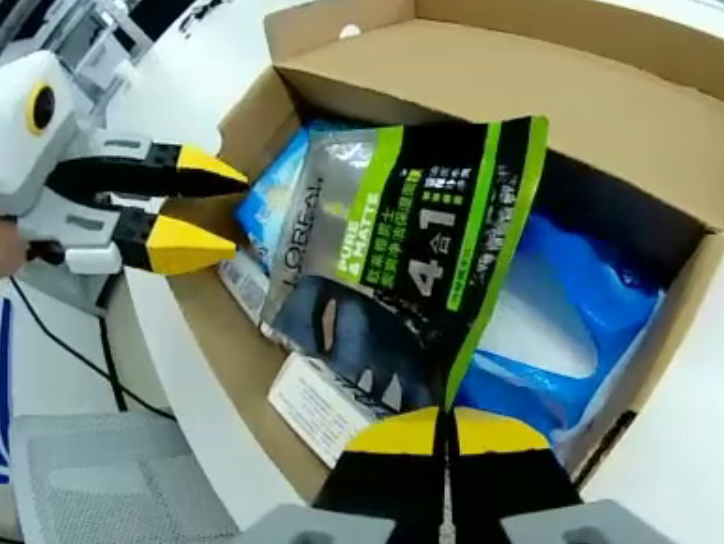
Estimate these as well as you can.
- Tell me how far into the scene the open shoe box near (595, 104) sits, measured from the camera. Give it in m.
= 0.146
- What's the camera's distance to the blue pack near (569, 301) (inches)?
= 5.0
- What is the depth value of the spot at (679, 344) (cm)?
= 8.0
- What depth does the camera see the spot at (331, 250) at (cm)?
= 19.7
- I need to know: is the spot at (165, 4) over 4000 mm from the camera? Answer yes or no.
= No
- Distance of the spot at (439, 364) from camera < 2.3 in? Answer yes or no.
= No
